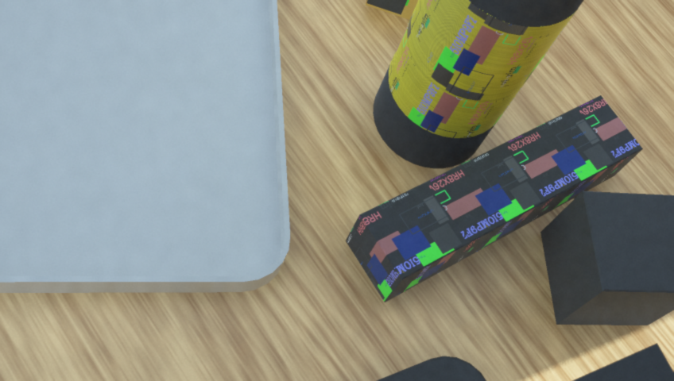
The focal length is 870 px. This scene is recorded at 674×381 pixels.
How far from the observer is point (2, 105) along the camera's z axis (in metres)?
0.51

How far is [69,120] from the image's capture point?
51.5 centimetres

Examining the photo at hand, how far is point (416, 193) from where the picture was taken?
0.50m

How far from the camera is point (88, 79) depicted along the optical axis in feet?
1.74

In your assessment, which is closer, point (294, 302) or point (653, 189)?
point (294, 302)

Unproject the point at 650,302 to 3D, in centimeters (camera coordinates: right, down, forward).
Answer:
(17.8, 6.4, 49.4)

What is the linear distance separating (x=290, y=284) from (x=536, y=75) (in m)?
0.24

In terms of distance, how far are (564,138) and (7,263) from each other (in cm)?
33.4

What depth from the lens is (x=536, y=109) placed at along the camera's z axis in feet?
1.95

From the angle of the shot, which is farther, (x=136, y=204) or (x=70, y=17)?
(x=70, y=17)

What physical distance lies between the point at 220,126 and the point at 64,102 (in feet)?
0.31

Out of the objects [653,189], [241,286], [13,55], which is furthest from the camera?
[653,189]

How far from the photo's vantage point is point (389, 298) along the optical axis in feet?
1.65

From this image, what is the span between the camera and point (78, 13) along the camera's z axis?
549 millimetres

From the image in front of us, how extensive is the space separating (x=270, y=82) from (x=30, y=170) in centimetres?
15.6

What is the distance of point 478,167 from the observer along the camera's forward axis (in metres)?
0.52

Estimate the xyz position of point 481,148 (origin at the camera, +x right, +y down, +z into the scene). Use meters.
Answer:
(0.095, -0.028, 0.570)

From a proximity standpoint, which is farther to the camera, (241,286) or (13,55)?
(13,55)

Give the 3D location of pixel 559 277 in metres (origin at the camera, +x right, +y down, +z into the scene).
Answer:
(0.133, 0.052, 0.522)

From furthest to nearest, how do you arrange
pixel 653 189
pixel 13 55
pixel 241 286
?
pixel 653 189, pixel 13 55, pixel 241 286

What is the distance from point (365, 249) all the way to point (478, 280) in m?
0.08

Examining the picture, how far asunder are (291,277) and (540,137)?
175 mm

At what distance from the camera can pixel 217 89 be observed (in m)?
0.55
